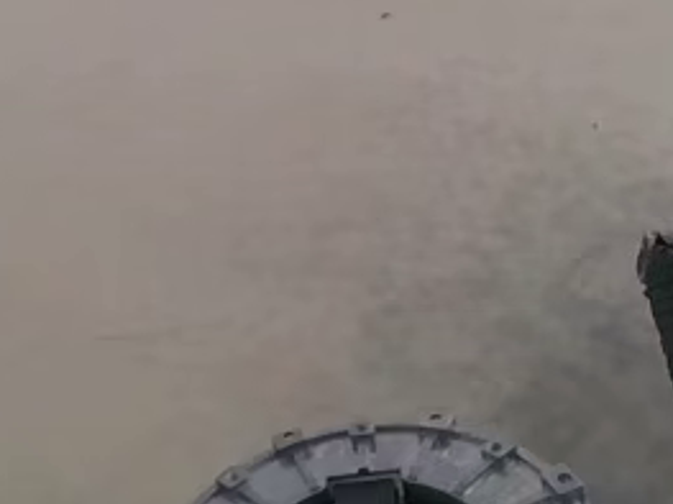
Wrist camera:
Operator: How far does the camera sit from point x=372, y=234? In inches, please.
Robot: around 12.8 in
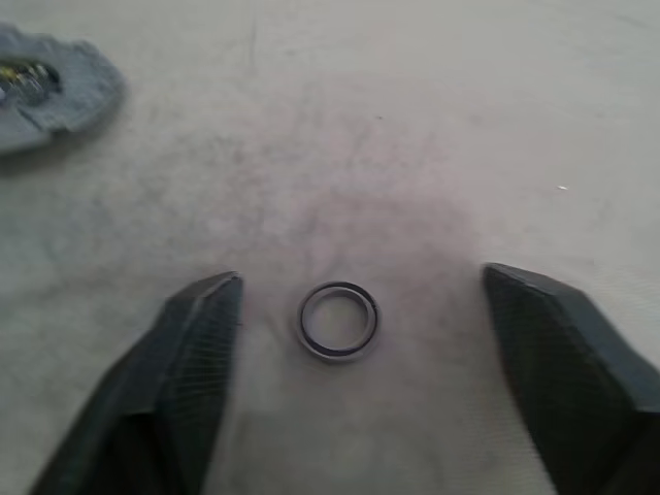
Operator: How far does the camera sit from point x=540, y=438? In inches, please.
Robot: around 2.9 in
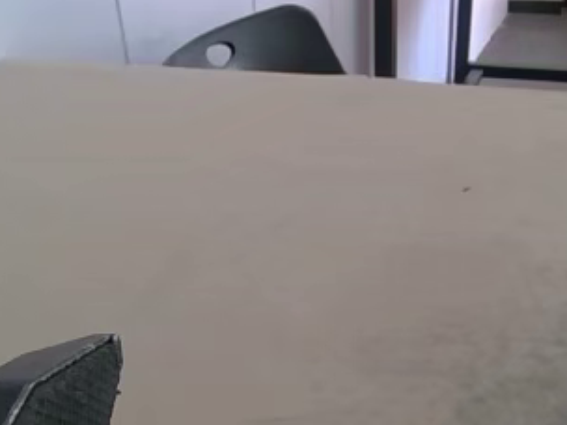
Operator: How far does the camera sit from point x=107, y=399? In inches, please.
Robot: around 3.9 in
